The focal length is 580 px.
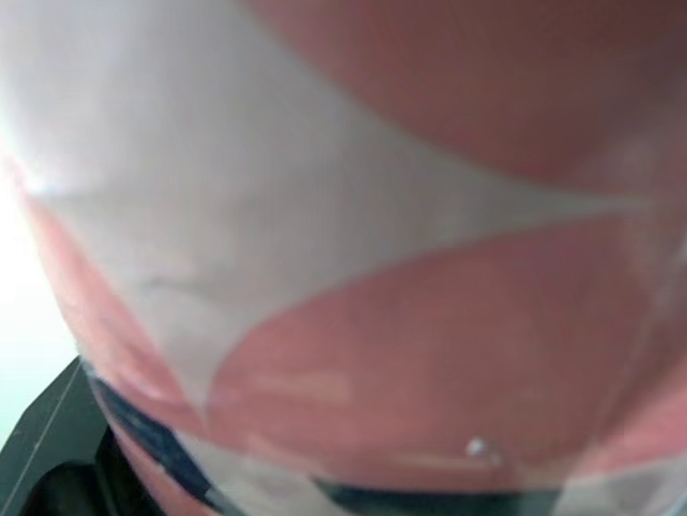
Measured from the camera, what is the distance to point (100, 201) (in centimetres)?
5.8

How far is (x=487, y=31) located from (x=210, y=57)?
24 mm

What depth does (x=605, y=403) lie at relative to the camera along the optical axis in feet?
0.195

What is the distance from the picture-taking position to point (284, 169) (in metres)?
0.052

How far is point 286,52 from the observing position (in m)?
0.049

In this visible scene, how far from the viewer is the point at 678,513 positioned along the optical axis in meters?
0.068

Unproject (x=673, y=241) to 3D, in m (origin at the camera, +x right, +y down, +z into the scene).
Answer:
(0.032, -0.002, 0.056)

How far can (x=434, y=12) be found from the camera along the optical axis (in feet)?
0.153

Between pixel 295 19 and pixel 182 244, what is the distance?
0.024 m

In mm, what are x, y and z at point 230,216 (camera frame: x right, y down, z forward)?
(-11, -4, 54)

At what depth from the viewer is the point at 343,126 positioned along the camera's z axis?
50 mm

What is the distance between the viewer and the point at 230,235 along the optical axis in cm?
5.5

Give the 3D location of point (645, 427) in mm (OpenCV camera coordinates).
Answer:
(32, 18, 61)

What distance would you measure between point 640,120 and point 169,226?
0.045m

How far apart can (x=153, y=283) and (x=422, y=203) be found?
29 millimetres

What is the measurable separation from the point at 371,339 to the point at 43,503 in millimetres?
39

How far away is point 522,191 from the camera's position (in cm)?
5.2

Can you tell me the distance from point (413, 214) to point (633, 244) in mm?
22
